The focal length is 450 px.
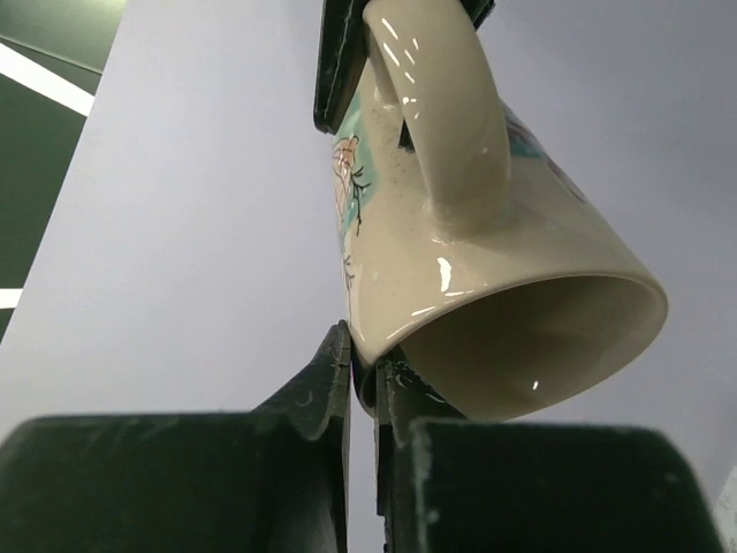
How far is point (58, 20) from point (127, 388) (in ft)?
2.143

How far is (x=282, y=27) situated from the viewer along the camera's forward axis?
56.3 centimetres

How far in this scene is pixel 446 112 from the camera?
0.094 meters

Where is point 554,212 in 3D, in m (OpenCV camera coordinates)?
(0.048, -0.018, 0.115)

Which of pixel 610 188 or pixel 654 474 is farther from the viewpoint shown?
pixel 610 188

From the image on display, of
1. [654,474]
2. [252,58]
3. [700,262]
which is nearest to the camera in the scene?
[654,474]

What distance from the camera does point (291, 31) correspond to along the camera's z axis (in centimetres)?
56.1

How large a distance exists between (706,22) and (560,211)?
568mm

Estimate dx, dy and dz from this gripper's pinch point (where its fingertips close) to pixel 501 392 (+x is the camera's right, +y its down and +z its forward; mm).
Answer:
(50, 22, 16)

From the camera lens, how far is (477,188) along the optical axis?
10.4cm

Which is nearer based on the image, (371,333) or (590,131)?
(371,333)

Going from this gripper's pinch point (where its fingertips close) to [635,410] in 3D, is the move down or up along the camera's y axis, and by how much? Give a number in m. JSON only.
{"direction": "down", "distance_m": 0.130}

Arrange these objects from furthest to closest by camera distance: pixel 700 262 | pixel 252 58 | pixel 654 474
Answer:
pixel 252 58
pixel 700 262
pixel 654 474

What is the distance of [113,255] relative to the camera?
59.2 cm

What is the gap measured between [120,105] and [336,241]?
1.133ft

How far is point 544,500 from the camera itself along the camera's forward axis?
0.030m

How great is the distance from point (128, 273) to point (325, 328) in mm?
275

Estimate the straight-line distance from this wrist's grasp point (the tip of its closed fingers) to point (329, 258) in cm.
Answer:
41.1

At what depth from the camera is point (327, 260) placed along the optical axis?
0.555 metres

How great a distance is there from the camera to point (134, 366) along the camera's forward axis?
0.589 metres

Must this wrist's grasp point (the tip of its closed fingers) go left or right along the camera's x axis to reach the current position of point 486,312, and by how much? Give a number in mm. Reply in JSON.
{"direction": "right", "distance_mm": 49}

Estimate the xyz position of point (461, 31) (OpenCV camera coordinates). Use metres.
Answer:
(0.019, -0.052, 0.093)

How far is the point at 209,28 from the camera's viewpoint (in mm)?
576

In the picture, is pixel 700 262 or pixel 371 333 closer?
pixel 371 333

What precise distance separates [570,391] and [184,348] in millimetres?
528

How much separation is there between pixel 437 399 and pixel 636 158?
1.758 feet

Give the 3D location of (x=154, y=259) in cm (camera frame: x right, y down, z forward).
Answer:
(-28.1, -2.7, 58.4)
